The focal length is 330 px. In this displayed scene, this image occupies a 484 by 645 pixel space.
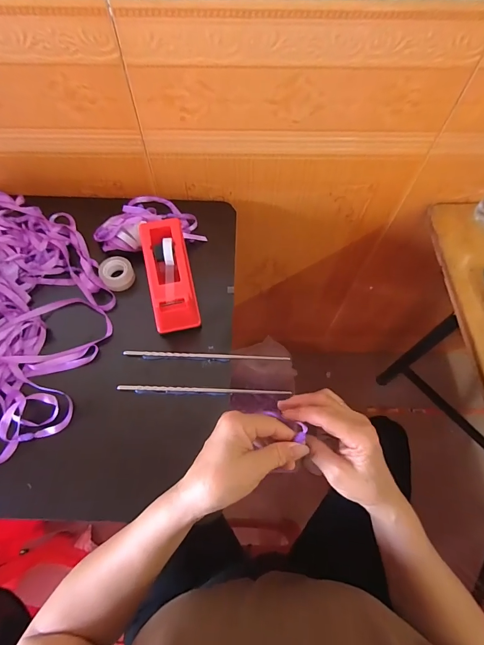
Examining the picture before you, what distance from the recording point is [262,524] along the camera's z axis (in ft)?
3.22

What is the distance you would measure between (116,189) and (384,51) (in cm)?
45.3

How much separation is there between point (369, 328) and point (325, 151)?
767 mm

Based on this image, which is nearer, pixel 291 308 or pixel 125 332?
pixel 125 332

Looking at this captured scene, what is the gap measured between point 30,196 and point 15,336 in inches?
12.14

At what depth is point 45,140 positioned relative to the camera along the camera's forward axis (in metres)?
0.54

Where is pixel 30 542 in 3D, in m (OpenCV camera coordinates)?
(-0.651, 0.678, 0.974)

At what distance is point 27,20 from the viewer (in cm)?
40.5

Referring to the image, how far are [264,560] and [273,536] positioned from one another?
54.0 cm

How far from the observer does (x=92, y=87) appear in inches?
18.39

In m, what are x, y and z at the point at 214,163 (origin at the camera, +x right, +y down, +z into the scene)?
(-0.046, -0.265, 0.572)

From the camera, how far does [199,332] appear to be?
0.49 metres

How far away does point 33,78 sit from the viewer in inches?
18.07

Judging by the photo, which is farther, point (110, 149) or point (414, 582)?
point (110, 149)

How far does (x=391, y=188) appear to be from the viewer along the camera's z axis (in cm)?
61.6

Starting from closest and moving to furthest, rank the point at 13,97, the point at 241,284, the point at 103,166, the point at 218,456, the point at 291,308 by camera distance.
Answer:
the point at 218,456 < the point at 13,97 < the point at 103,166 < the point at 241,284 < the point at 291,308

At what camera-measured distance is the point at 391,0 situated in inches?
15.70

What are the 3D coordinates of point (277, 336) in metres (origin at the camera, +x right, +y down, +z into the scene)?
(0.127, 0.058, 1.186)

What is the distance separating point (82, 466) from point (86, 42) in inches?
20.72

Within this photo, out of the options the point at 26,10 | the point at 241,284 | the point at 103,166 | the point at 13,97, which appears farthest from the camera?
the point at 241,284

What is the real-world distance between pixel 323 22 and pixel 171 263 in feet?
1.10

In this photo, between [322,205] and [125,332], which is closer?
[125,332]

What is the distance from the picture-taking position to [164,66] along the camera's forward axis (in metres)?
0.44
